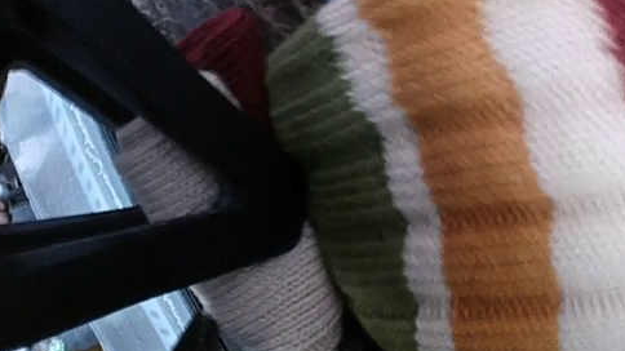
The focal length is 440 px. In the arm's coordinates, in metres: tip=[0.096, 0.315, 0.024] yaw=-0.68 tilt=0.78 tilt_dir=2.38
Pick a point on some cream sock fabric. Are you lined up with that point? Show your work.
Cream sock fabric: pixel (276, 307)
Where the gripper would land if it went straight down: (282, 321)
Gap right in the image ≈ 0.003 m
Gap up in the image ≈ 0.010 m
Image right, in the arm's axes = (cos(yaw), sin(yaw)) = (cos(-0.68), sin(-0.68)) = (0.778, -0.629)
Image up, in the arm's axes = (-sin(yaw), cos(yaw)) = (0.629, 0.778)
Move = gap right × image right + gap up × image up = 0.003 × (0.778, -0.629) + 0.010 × (0.629, 0.778) = (0.009, 0.006) m
Goal = tip + move = (0.096, 0.315) + (0.009, 0.006) = (0.105, 0.321) m
Length of the move = √(0.009² + 0.006²) = 0.011 m
Lined up (within 0.02 m)? 0.011 < 0.02, so yes
